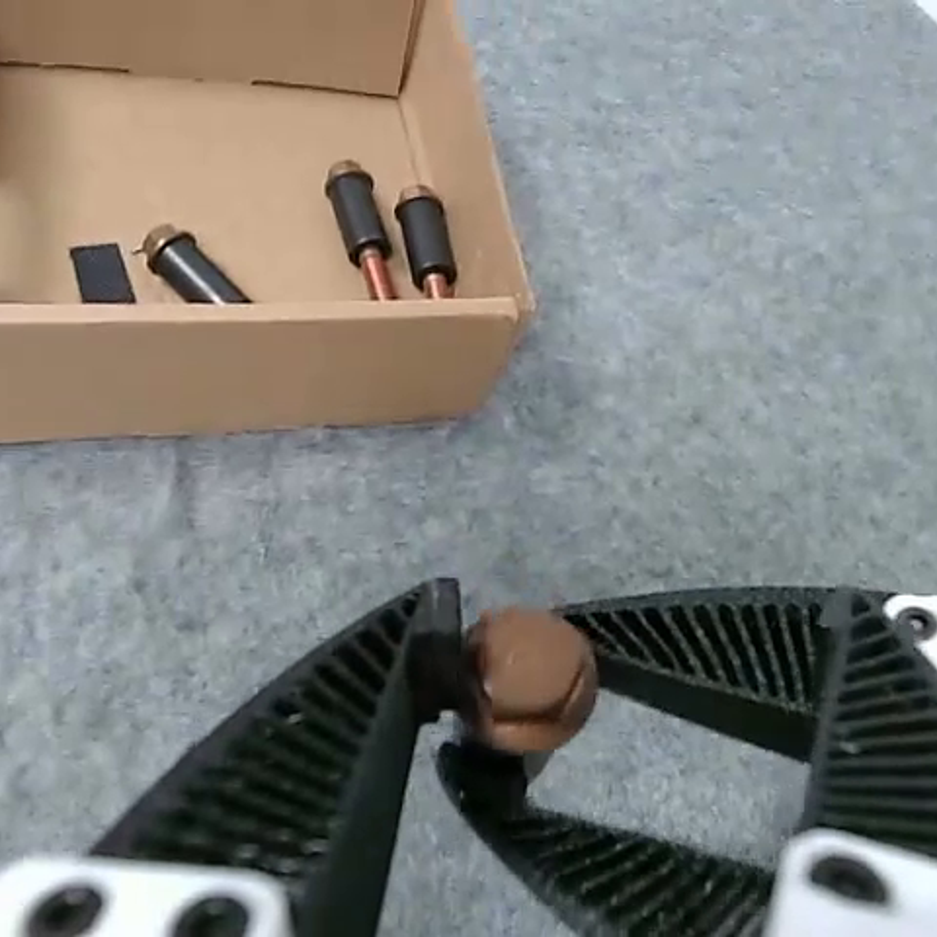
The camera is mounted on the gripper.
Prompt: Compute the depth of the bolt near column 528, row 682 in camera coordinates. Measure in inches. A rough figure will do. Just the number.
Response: 5

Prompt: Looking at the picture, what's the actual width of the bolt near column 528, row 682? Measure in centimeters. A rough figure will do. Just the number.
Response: 2

